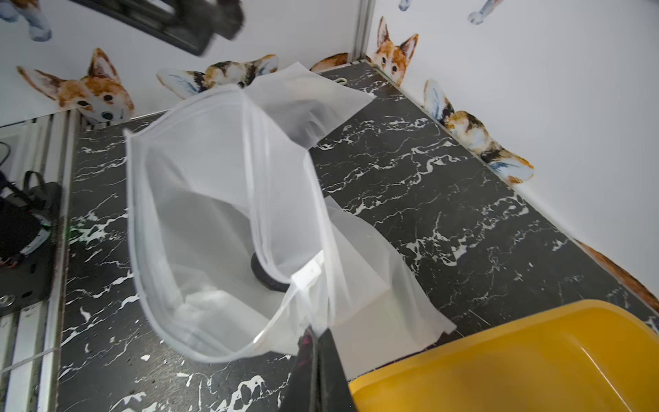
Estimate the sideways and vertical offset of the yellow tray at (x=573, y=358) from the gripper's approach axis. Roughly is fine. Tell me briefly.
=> Shift 30 cm right and 18 cm down.
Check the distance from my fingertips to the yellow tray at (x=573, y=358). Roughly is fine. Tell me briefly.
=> Approximately 37 cm.
